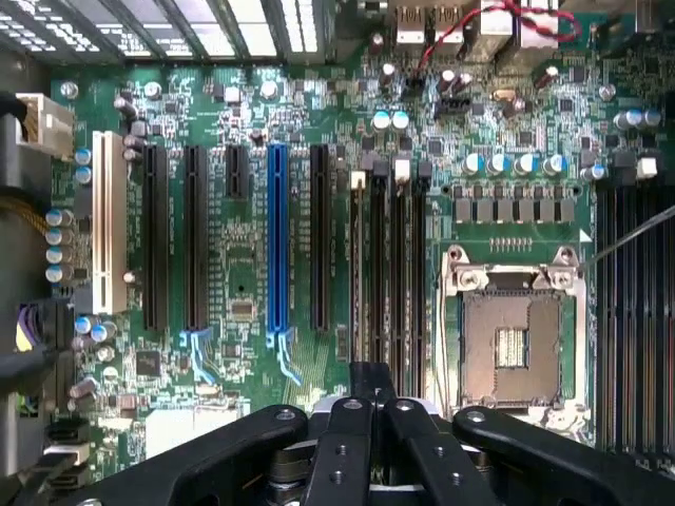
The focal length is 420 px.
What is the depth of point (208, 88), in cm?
20.8
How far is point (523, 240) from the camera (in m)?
0.208
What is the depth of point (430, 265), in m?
0.208
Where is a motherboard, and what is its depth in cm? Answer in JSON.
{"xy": [282, 226], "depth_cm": 20.0}
